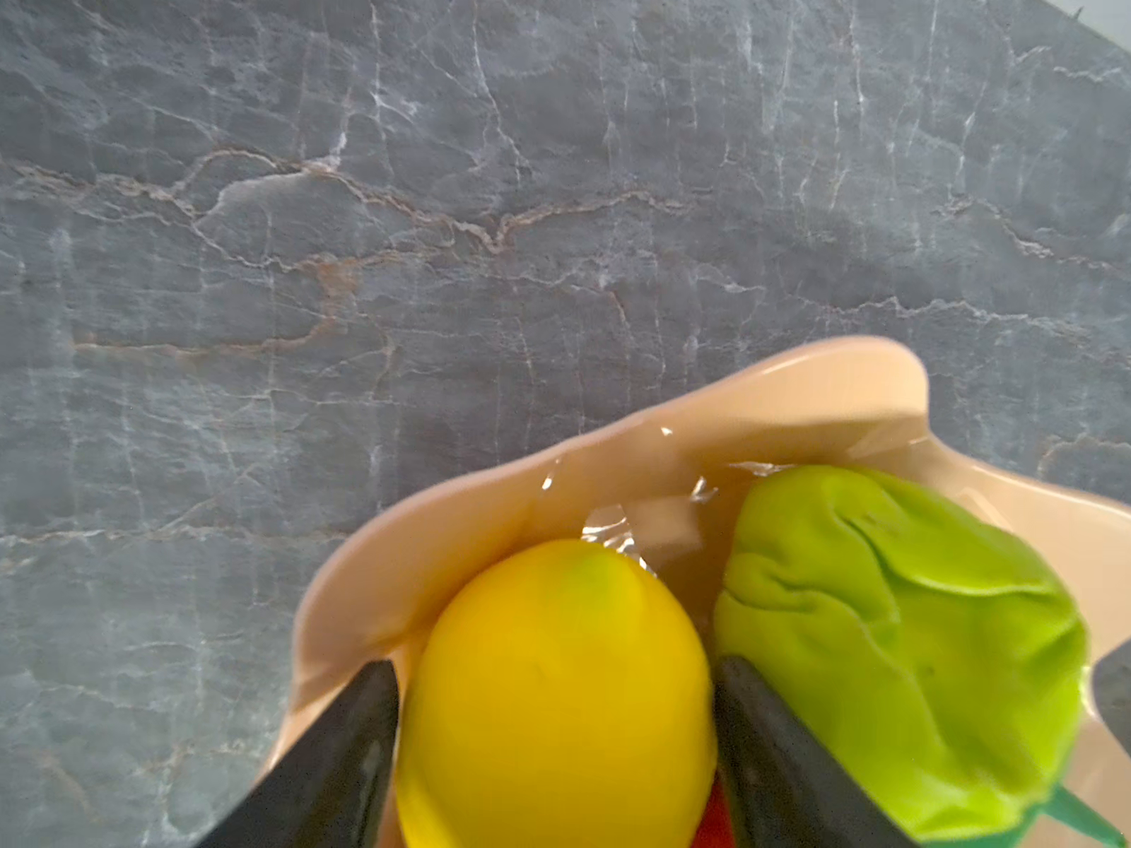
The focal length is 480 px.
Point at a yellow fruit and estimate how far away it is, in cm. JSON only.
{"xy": [558, 734], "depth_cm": 7.5}
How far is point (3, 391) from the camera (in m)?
0.124
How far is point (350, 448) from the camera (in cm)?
14.1
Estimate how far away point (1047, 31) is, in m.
0.167
